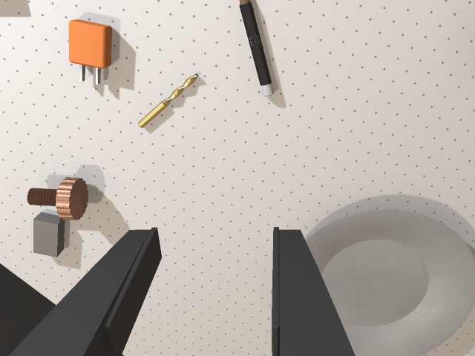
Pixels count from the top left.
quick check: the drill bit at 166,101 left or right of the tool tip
Left.

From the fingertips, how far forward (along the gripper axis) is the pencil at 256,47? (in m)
0.240 m.

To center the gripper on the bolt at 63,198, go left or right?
Left.

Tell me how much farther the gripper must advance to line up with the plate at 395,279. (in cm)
23.9 cm.

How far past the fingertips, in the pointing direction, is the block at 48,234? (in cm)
23.1 cm.

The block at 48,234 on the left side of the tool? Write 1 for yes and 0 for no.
1

